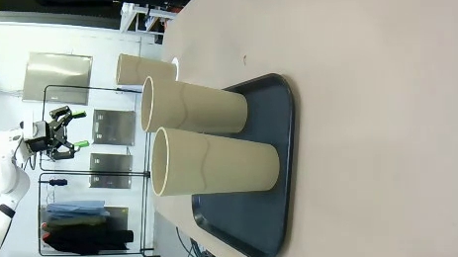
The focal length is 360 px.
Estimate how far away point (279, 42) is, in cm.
48.0
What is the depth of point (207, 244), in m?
0.697
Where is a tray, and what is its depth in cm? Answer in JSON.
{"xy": [248, 221], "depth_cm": 54.8}
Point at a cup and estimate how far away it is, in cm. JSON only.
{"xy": [173, 104], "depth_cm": 50.4}
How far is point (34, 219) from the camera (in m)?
3.933
